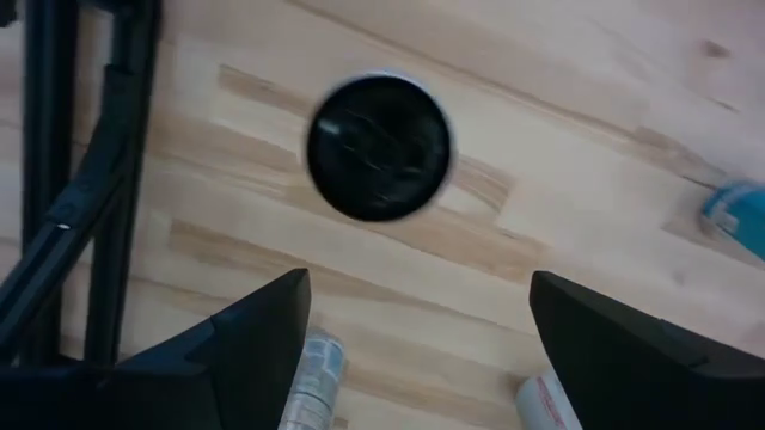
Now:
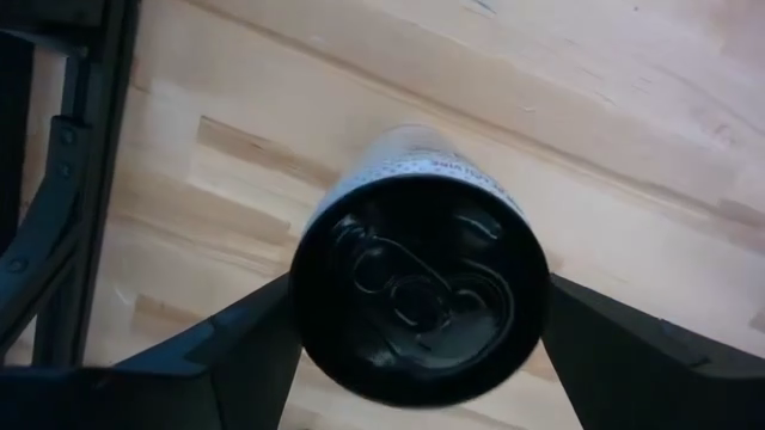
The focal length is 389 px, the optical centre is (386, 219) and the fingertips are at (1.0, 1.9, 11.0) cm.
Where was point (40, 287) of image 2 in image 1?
[101, 207]
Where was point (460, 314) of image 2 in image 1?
[408, 167]
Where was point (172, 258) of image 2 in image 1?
[200, 186]
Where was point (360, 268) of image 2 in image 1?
[345, 134]
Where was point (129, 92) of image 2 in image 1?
[160, 45]
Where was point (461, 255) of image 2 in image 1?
[409, 133]
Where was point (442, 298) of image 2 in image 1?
[397, 155]
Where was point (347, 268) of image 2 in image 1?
[337, 134]
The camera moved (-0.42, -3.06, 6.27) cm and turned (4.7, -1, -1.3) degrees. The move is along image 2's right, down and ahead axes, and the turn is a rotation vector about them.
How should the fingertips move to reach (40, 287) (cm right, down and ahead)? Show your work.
Same point in image 1: (101, 207)
Lens distortion: small
Without the rotation = (101, 207) rotated by (-4.7, 1, 1.3) degrees = (111, 233)
Parallax in x = 111 - 40 = 71 px
Pixels from centre = 111 - 386 = -275 px
Depth = (focal length * move right - pixels from centre * move ahead) / parallax = (389 * (-0.42) - (-275) * 6.27) / 71 = (-163.38 - (-1724.25)) / 71 = 1560.87 / 71 = 22.0 cm
Right of the camera ~ -19.9 cm
Down from the camera ~ 3.9 cm
Offset = (right, down, depth) - fingertips = (-19.9, 3.9, 22.0) - (1.0, 1.9, 11.0) = (-20.9, 2.0, 11.0) cm
Would the fingertips close on that exact spot? no
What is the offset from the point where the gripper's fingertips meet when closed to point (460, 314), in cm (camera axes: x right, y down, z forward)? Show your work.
Same point in image 1: (408, 167)
Lens distortion: small
Without the rotation = (408, 167) rotated by (-4.7, 1, 1.3) degrees = (415, 200)
Parallax in y = 200 - 314 = -114 px
Pixels from centre = 200 - 219 = -19 px
Depth = (focal length * move down - pixels from centre * move ahead) / parallax = (389 * (-3.06) - (-19) * 6.27) / (-114) = (-1190.34 - (-119.13)) / (-114) = -1071.21 / (-114) = 9.4 cm
Right of the camera = (x - centre x) * depth / focal length = (460 - 386) * 9.4 / 389 = 1.8 cm
Down from the camera = (y - centre y) * depth / focal length = (314 - 219) * 9.4 / 389 = 2.3 cm
Offset = (right, down, depth) - fingertips = (1.8, 2.3, 9.4) - (1.0, 1.9, 11.0) = (0.8, 0.4, -1.6) cm
Would the fingertips close on that exact spot? yes
